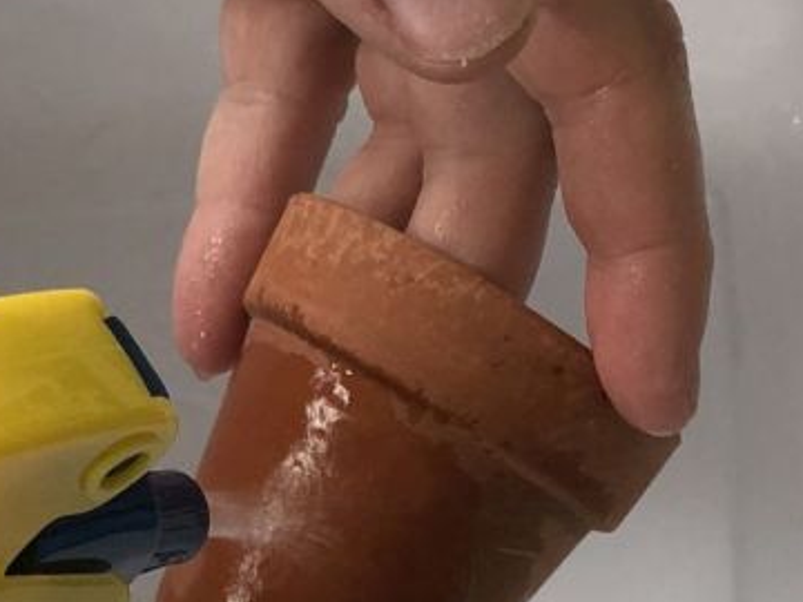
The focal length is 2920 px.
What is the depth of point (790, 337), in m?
0.48
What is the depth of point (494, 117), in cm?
40.0
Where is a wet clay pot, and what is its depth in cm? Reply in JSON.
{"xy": [389, 473], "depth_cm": 37.6}
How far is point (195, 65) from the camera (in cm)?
48.4
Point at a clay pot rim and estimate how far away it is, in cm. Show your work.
Location: (456, 355)
Opposite edges: (277, 230), (647, 484)
Apparent size = √((647 - 277)² + (484 - 230)²) = 449 px
Real size ≈ 5.7 cm
Distance from the camera = focal length · real size / apparent size = 2920 · 5.7 / 449 = 37.1 cm
